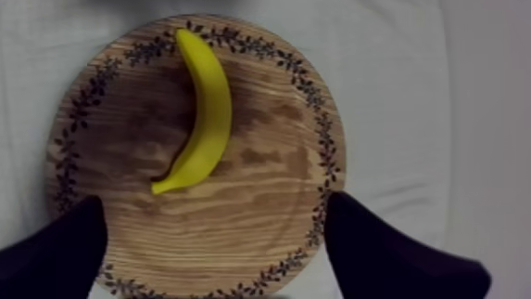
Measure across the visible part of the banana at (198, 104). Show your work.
Physical size ~ 12.5 cm
Edge pixels: (186, 185), (208, 46)
Size in the image = sqrt((208 - 186)**2 + (185 - 46)**2) = 141 px
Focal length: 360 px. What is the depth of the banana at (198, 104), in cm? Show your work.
Distance from the camera = focal length * physical size / size in the image = 360 * 12.5 / 141 = 31.9 cm
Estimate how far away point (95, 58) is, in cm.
30.1
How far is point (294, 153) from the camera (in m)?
0.371
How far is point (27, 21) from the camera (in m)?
0.284
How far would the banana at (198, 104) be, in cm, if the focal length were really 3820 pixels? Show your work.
Distance from the camera = focal length * physical size / size in the image = 3820 * 12.5 / 141 = 338.7 cm
